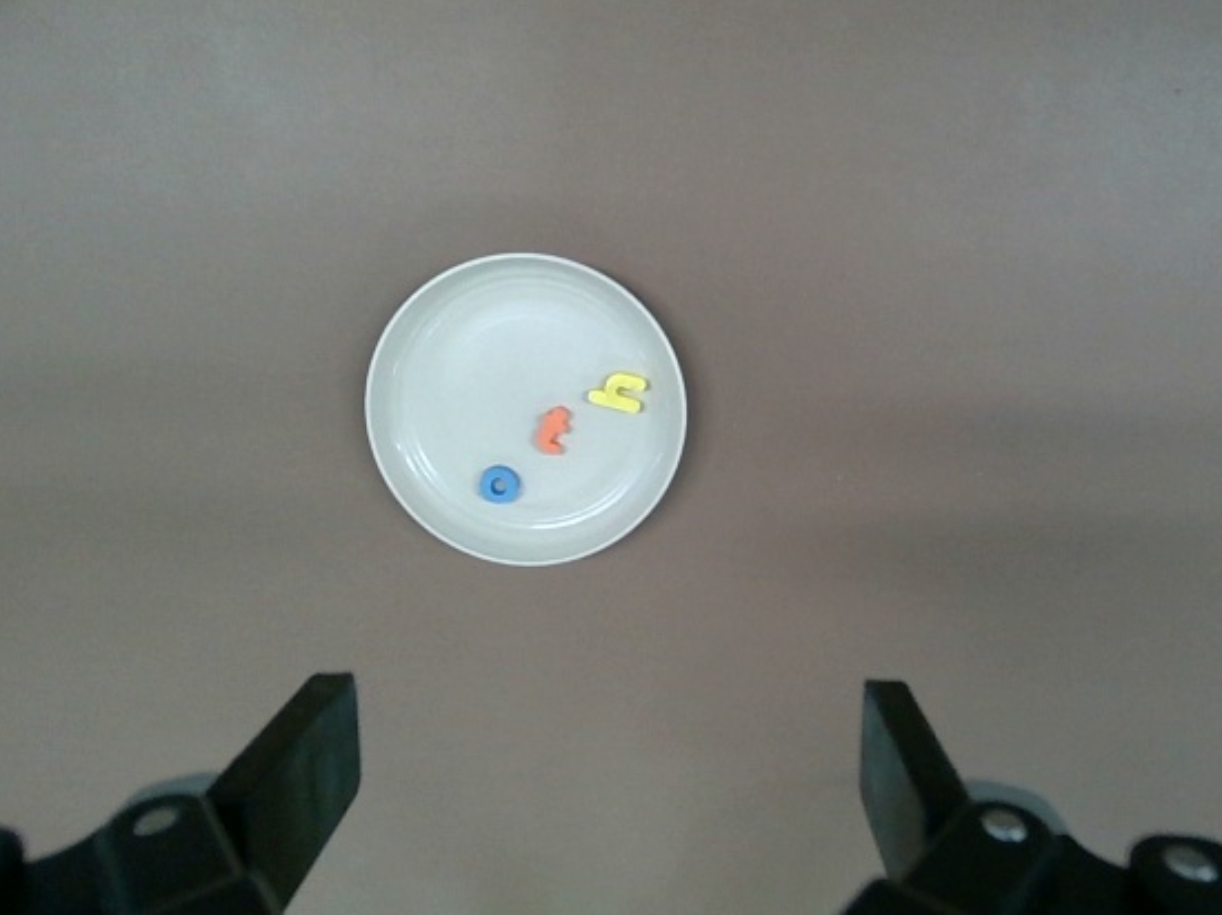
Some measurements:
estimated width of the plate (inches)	7.8
